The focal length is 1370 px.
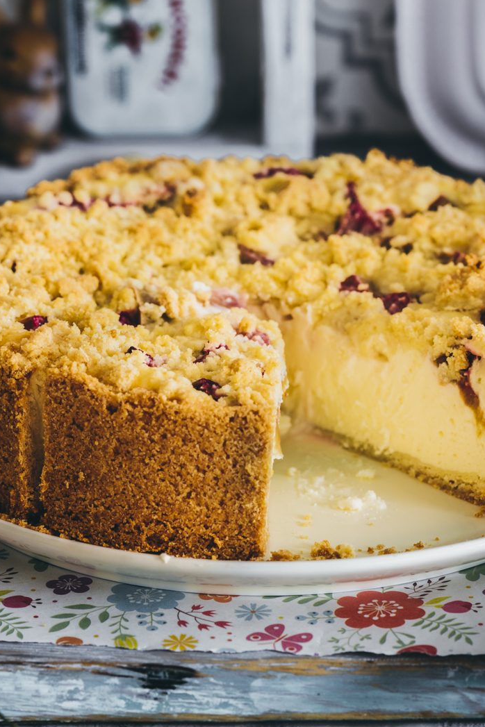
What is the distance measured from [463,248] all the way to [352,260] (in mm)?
175

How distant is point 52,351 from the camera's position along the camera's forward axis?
1814 mm

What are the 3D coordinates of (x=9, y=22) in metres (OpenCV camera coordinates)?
(-0.56, -0.82, 3.26)

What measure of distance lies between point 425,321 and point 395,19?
1.72 metres

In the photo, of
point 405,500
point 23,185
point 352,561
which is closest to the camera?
point 352,561

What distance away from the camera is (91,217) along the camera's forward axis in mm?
2219

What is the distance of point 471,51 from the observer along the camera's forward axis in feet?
11.1

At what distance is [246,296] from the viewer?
6.70ft

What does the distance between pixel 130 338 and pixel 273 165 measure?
2.27 ft

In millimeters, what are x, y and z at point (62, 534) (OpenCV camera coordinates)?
(-233, 221, 1799)

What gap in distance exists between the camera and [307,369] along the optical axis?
2109mm

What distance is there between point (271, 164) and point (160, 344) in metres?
0.69

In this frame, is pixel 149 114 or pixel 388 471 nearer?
pixel 388 471

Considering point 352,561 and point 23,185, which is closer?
point 352,561

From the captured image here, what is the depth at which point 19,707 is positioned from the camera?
1.63m

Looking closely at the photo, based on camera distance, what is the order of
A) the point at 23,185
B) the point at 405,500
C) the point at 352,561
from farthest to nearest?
the point at 23,185 → the point at 405,500 → the point at 352,561

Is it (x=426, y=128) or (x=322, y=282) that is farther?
(x=426, y=128)

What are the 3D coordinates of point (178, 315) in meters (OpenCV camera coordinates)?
(-0.09, -0.07, 1.93)

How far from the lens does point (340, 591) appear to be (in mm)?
1750

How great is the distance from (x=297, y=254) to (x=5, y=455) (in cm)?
57

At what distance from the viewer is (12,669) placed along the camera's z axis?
1639 mm

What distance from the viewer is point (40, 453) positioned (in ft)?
5.98

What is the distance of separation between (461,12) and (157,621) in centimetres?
213
